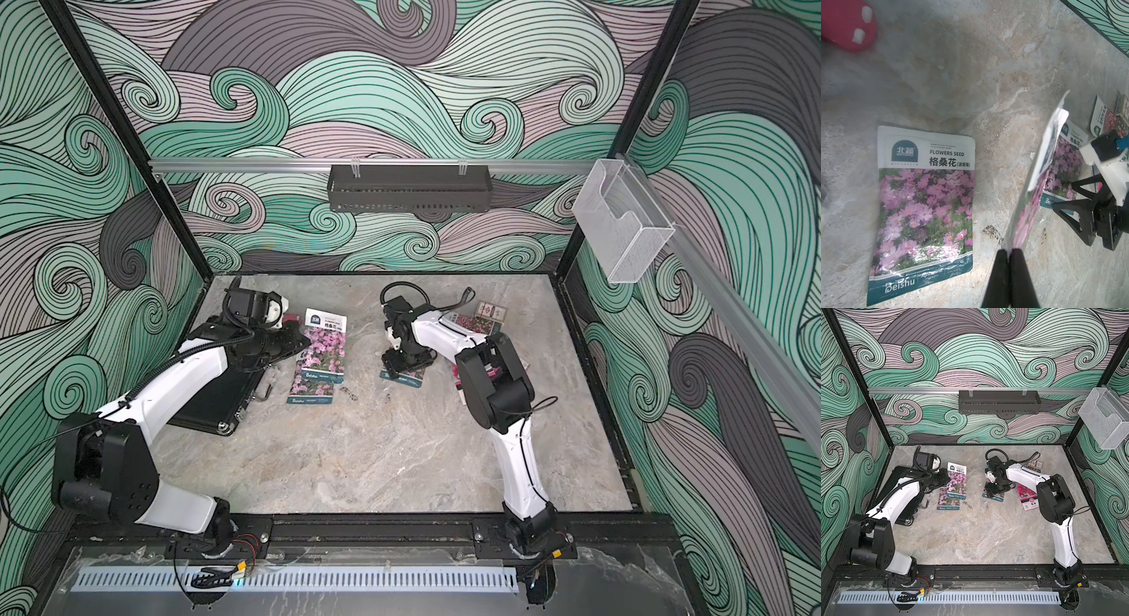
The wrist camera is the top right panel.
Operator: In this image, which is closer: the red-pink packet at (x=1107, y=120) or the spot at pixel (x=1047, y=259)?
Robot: The spot at pixel (x=1047, y=259) is the nearer one.
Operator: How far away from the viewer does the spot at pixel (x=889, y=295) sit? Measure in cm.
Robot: Looks like 20 centimetres.
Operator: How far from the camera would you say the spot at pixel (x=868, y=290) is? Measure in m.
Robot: Close to 0.20 metres.
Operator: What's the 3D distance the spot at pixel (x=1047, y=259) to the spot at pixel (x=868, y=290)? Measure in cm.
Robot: Estimated: 27 centimetres.
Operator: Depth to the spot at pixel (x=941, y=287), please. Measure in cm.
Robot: Estimated at 23 centimetres.
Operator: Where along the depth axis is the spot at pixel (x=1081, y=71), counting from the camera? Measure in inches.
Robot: The spot at pixel (x=1081, y=71) sits about 14 inches away.
